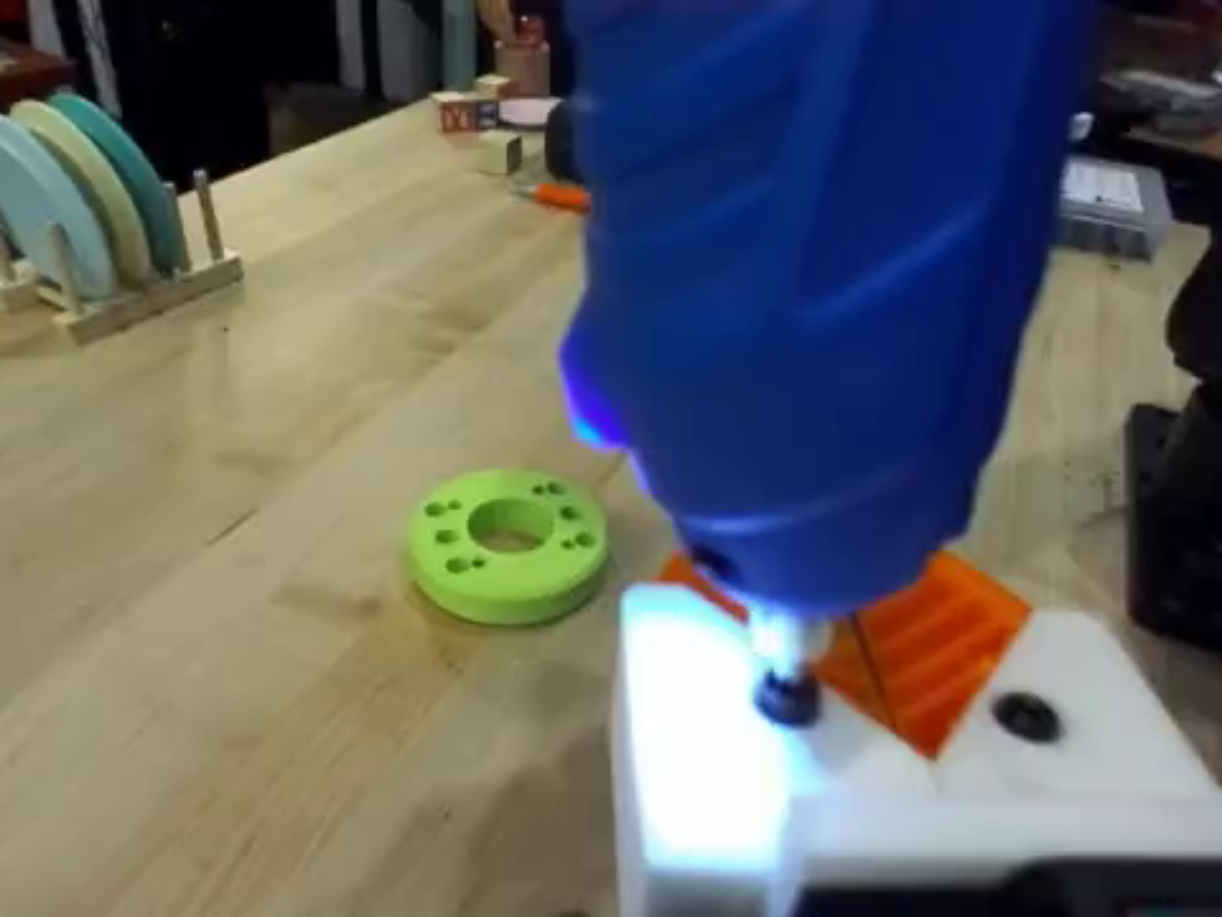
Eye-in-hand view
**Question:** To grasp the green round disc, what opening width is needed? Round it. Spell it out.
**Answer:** three inches

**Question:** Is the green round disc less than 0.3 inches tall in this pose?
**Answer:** no

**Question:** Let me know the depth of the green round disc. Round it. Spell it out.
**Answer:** seventeen inches

